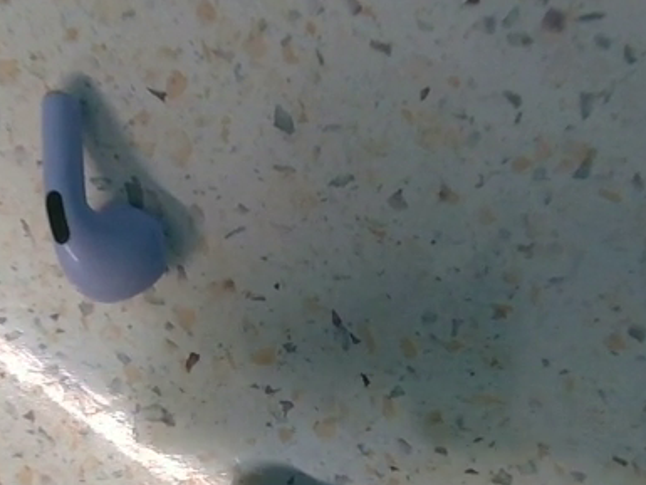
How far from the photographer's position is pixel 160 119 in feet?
0.34

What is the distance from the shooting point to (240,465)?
0.367 ft

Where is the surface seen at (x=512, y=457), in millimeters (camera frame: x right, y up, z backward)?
(31, -36, -110)

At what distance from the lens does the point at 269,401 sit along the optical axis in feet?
0.36

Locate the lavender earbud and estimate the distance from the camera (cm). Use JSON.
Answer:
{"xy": [98, 224], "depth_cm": 9.5}

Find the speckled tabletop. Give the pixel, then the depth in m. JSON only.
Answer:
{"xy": [524, 148], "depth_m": 0.102}

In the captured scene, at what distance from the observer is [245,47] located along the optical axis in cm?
10.1

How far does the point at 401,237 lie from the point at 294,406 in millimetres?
34

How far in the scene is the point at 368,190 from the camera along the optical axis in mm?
104

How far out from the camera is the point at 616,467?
0.359ft

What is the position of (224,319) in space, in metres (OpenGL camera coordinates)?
(-0.017, -0.013, -0.108)

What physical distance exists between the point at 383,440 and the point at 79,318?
2.20 inches

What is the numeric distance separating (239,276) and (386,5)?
46mm

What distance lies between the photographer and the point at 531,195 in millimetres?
103

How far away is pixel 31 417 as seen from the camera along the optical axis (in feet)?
0.37

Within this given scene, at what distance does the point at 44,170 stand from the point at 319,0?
0.156 feet
